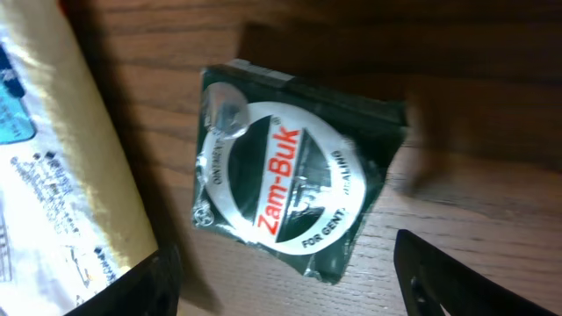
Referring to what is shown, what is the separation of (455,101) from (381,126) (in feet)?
0.111

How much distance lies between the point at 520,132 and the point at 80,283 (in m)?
0.192

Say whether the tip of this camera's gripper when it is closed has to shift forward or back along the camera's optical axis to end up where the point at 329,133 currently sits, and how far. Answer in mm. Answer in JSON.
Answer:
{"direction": "back", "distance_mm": 18}

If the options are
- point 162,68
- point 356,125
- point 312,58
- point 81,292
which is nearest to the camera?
point 356,125

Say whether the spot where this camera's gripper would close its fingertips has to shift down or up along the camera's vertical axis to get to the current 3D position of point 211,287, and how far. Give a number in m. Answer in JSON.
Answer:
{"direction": "down", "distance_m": 0.042}

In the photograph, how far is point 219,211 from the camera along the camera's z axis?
9.7cm

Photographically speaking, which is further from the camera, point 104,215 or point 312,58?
point 104,215

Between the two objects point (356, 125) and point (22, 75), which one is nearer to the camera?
point (356, 125)

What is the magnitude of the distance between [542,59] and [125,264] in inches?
6.70

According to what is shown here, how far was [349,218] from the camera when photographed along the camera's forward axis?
0.085 meters

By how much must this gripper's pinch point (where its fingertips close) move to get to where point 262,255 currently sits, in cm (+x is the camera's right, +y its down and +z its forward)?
(-0.8, 1.5, 4.9)

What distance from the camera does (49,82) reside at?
10.3 cm

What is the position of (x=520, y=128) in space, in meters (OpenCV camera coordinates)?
(0.074, -0.009, 0.086)

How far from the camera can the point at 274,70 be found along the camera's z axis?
10.3 cm

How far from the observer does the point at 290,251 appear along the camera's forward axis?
95mm

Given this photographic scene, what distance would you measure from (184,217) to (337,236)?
92 mm

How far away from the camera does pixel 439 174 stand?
10.0 centimetres

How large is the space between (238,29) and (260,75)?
0.025m

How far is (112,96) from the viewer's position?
133 millimetres

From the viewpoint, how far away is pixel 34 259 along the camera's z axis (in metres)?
0.140

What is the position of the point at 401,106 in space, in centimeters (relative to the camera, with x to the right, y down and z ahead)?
(4.0, -1.6, 9.2)

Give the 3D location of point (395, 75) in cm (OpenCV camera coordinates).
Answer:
(3.8, -2.6, 9.2)

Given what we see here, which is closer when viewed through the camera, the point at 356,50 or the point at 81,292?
the point at 356,50

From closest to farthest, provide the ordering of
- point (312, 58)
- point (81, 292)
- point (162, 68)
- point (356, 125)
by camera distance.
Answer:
point (356, 125) < point (312, 58) < point (162, 68) < point (81, 292)

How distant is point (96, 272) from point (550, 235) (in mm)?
182

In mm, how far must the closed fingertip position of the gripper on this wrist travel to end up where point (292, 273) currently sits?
53

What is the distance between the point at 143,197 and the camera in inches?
6.05
